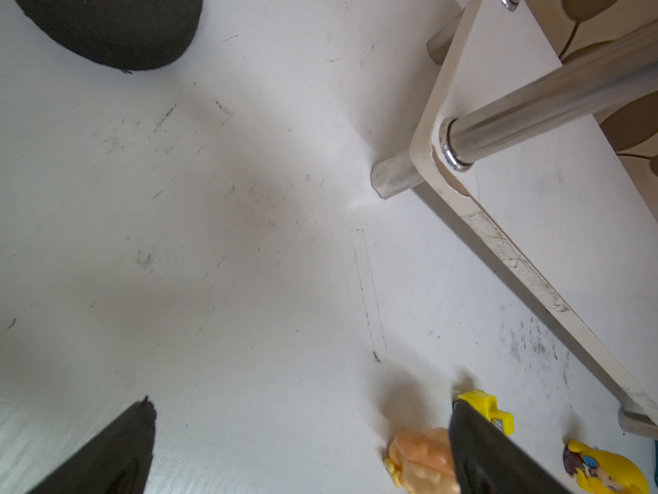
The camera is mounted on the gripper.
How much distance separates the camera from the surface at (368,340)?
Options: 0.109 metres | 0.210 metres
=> 0.210 metres
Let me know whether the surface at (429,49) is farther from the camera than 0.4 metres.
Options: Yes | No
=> No
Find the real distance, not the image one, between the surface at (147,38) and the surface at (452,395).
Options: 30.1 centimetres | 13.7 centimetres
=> 30.1 centimetres
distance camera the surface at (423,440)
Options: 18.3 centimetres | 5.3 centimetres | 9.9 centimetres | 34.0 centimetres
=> 18.3 centimetres
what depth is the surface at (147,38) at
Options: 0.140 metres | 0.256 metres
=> 0.140 metres
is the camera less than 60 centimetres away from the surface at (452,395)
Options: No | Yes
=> Yes
